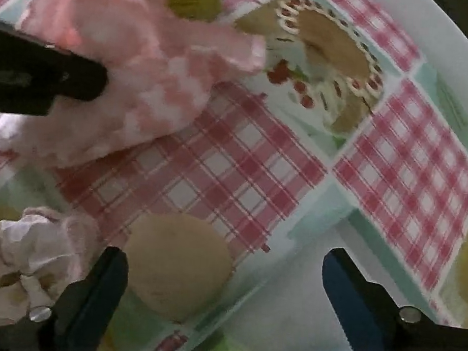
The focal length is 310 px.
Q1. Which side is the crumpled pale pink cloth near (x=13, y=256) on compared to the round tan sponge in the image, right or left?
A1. left

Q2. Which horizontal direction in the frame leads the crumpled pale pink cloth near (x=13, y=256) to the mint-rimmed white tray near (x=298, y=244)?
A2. right

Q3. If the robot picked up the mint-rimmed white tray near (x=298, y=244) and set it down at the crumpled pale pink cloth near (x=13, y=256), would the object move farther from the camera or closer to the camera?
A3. closer

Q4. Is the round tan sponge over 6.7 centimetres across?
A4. no

